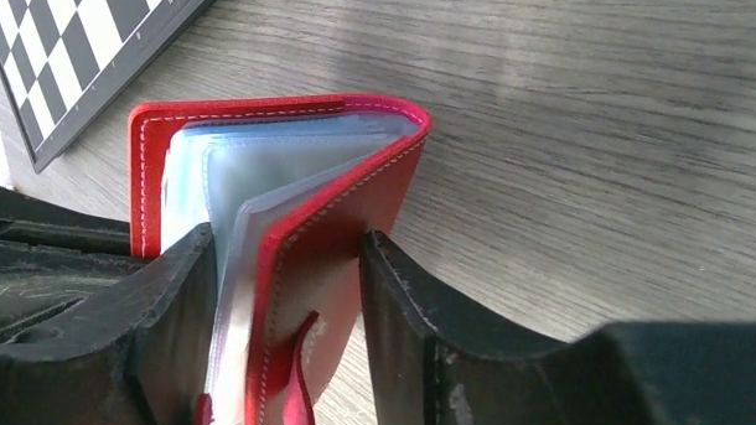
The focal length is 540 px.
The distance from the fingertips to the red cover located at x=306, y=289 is 31 mm.
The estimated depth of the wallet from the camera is 131 mm.
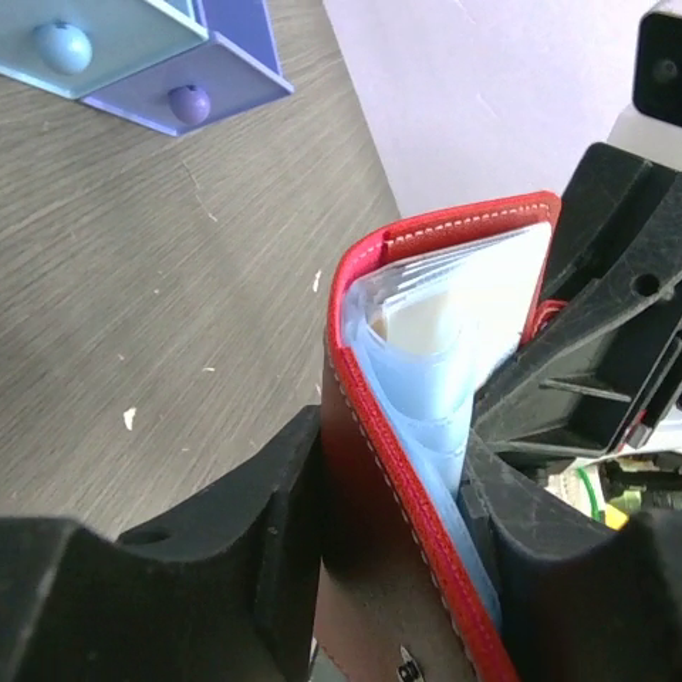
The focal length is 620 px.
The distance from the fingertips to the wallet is 57 mm.
